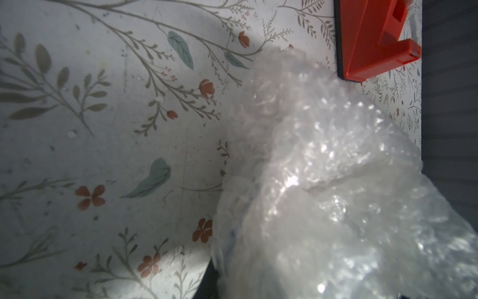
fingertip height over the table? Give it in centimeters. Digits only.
3.3

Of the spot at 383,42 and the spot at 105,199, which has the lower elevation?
spot at 105,199

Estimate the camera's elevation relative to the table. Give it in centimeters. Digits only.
11.2

